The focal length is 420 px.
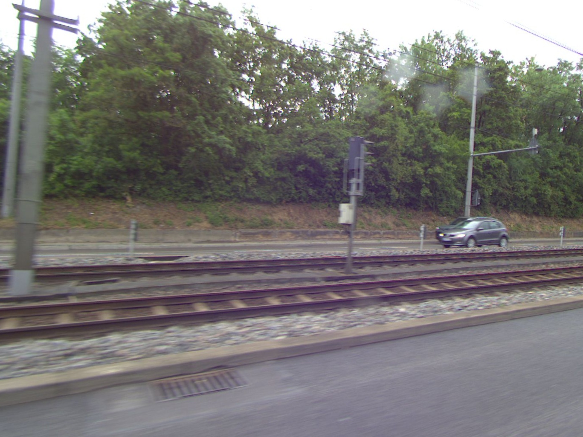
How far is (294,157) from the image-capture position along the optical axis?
79.5 feet

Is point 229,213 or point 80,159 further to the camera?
point 229,213

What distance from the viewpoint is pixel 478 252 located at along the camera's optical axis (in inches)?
646

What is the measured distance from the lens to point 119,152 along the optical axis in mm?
21514

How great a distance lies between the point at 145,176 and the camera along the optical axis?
22434mm

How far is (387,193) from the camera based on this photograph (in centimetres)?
2777

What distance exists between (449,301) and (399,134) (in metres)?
20.7

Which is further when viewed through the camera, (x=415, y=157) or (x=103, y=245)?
(x=415, y=157)

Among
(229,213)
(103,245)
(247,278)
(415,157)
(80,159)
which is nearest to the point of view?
(247,278)

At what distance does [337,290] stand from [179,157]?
16.6 m

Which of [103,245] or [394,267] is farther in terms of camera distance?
[103,245]

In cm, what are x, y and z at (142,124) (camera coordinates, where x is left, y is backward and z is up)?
(714, -2125, 437)

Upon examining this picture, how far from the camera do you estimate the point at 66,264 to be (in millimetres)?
11045

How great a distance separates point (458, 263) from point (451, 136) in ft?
71.0

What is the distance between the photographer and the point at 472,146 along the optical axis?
32.0 metres

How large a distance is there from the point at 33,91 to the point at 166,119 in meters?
13.1

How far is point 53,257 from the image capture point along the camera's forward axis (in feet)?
38.0

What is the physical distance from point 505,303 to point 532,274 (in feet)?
19.1

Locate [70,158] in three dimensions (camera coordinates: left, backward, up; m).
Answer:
(10.32, -20.99, 2.69)

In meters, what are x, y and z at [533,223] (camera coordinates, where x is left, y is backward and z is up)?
(-20.28, -33.31, -0.42)

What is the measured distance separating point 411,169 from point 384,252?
13.4m

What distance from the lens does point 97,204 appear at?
20985 millimetres

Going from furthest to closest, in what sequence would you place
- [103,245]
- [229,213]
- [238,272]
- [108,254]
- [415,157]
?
[415,157] > [229,213] > [103,245] > [108,254] > [238,272]
